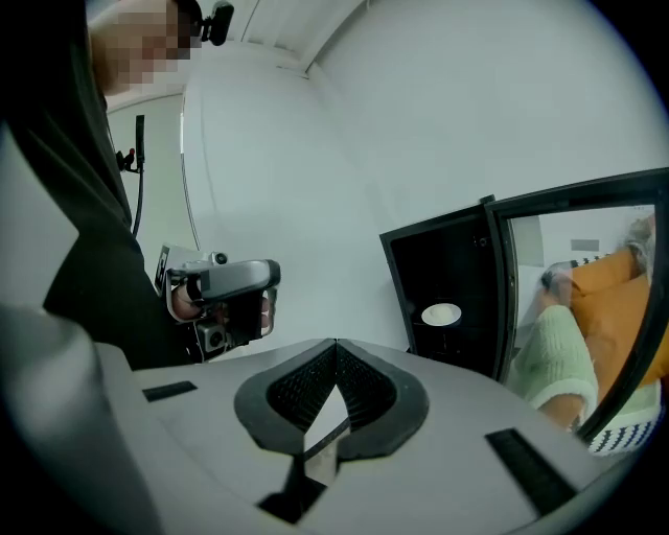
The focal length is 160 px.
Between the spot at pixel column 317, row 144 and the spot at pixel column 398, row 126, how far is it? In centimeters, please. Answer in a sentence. They're about 50.3 centimetres apart.
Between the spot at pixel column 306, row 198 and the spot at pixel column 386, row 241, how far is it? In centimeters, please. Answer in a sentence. They're about 46.9 centimetres apart.
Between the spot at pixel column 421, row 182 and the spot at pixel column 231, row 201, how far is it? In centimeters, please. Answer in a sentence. They're about 95.5 centimetres apart.
